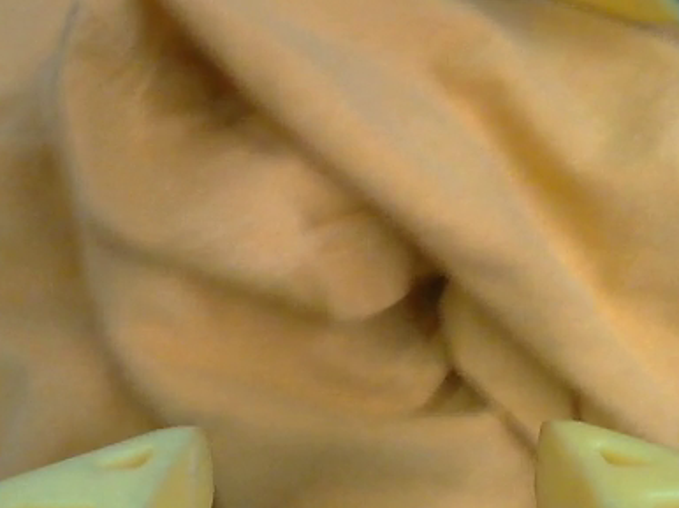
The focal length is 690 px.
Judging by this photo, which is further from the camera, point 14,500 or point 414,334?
point 414,334

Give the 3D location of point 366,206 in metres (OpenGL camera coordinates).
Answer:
(0.005, 0.009, -0.135)

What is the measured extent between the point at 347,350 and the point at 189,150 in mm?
51

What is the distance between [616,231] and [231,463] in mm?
90

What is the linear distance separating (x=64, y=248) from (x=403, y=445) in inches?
3.21

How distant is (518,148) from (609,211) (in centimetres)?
2.3

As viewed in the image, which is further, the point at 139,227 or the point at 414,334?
the point at 414,334

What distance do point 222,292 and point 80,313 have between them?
29 millimetres

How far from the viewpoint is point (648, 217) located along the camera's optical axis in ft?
0.455

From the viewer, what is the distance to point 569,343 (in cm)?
13.4

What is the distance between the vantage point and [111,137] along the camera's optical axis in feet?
0.409

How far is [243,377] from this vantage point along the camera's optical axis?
138 mm

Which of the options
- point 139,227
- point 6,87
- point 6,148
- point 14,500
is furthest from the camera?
point 6,87

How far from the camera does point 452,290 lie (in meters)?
0.150

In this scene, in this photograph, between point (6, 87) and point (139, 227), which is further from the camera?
point (6, 87)

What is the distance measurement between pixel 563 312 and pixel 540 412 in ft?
0.093

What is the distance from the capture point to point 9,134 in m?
0.150

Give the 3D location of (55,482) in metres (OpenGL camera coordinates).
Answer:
(-0.031, -0.025, -0.077)

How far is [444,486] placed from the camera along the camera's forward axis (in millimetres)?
146

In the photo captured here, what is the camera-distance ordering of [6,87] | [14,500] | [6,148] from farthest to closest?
[6,87] > [6,148] > [14,500]

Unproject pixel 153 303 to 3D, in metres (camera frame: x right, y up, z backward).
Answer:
(-0.036, -0.009, -0.135)

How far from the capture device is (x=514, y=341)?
146 mm

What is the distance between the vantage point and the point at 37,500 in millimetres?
74
